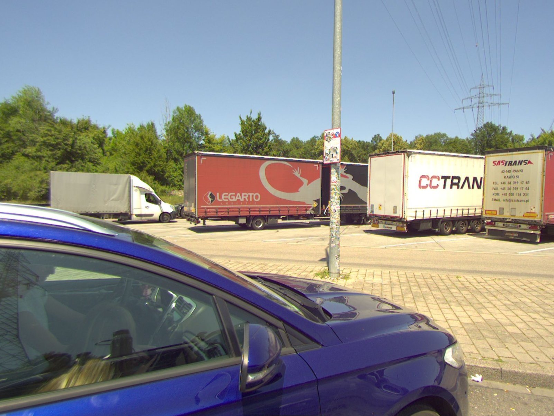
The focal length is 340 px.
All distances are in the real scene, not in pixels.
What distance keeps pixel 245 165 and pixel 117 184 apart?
30.4 ft

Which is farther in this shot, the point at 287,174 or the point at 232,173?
the point at 287,174

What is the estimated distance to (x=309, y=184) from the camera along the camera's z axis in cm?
2070

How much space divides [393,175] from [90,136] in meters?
41.3

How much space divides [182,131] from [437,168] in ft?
103

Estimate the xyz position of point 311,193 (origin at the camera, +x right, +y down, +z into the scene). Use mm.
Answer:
(2143, -872, 20804)

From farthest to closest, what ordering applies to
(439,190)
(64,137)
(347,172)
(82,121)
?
(82,121), (64,137), (347,172), (439,190)

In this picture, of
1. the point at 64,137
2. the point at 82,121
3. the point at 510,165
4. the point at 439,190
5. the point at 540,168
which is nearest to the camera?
the point at 540,168

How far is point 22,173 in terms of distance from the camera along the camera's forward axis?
29479 millimetres

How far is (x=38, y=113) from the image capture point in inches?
1850

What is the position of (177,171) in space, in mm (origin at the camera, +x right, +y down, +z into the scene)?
(-11808, -4169, 41111)

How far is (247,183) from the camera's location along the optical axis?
61.8 ft

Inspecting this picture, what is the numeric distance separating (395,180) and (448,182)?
339 cm

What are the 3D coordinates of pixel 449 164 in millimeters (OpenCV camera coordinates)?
(8783, -2144, 16993)

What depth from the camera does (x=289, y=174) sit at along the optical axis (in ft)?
65.7

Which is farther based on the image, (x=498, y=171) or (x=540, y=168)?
(x=498, y=171)

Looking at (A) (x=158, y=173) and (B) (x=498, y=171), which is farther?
(A) (x=158, y=173)

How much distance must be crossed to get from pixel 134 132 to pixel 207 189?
25169 millimetres

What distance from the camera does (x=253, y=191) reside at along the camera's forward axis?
19041mm

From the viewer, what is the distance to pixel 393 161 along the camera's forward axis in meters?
16.0

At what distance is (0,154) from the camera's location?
40102 millimetres

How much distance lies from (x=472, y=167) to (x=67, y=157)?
38.3 metres

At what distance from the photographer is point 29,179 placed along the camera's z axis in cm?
2960
